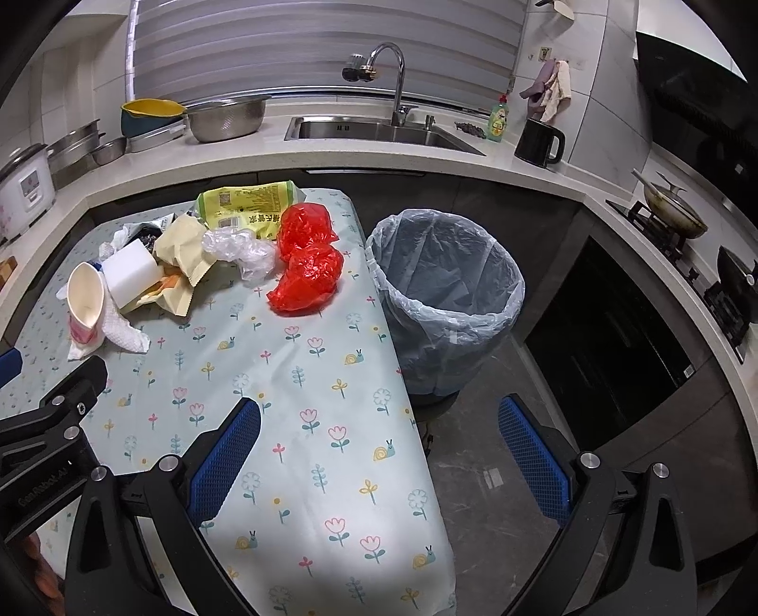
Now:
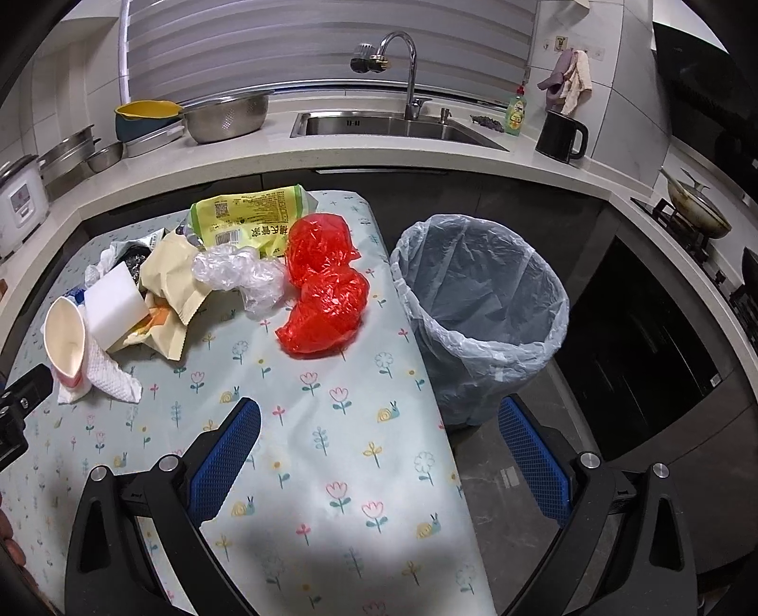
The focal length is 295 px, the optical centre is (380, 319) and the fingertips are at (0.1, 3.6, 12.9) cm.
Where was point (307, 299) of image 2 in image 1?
[293, 267]
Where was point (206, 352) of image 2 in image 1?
[208, 312]
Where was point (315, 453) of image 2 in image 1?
[293, 386]
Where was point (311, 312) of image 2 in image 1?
[296, 276]
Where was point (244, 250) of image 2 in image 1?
[244, 231]
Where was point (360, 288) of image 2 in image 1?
[336, 260]
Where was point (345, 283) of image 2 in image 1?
[324, 256]
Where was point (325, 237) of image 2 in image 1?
[310, 221]
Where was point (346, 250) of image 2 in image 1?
[327, 232]
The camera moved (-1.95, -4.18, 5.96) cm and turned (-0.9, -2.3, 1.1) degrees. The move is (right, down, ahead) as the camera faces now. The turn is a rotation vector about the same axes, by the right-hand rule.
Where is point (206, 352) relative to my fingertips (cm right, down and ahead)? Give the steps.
Same point in image 1: (208, 312)
Lens distortion: too large to triangulate
Depth by eye ≈ 25.1 cm
Right of the camera ≈ -17.1 cm
Down from the camera ≈ 3.3 cm
Offset = (right, down, depth) − fingertips = (-17.1, 3.3, 25.1) − (0.1, 3.6, 12.9) = (-17.2, -0.3, 12.2) cm
Between the fingers? no
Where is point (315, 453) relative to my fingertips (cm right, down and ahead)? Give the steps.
Same point in image 1: (293, 386)
Lens distortion: too large to triangulate
Depth by eye ≈ 20.1 cm
Right of the camera ≈ -4.9 cm
Down from the camera ≈ 10.1 cm
Offset = (right, down, depth) − fingertips = (-4.9, 10.1, 20.1) − (0.1, 3.6, 12.9) = (-5.0, 6.5, 7.2) cm
Between the fingers? no
